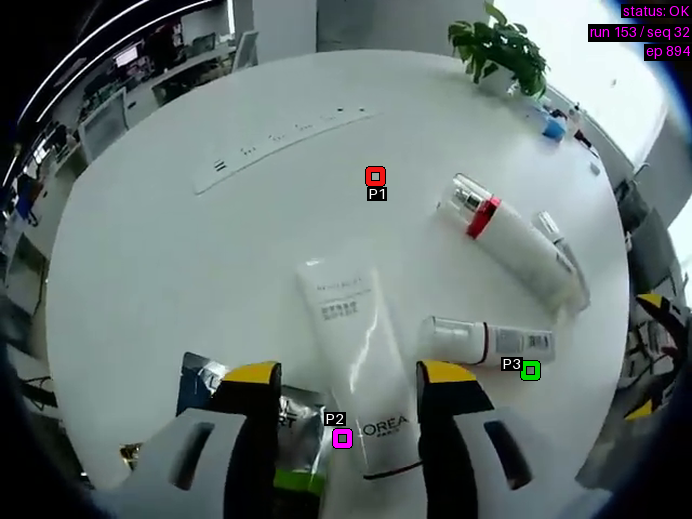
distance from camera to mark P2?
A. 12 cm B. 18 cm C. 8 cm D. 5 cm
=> A
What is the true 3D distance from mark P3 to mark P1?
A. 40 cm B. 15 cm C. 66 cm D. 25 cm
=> D
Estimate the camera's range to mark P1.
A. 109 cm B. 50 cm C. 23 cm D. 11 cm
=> C
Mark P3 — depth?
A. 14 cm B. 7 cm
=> A
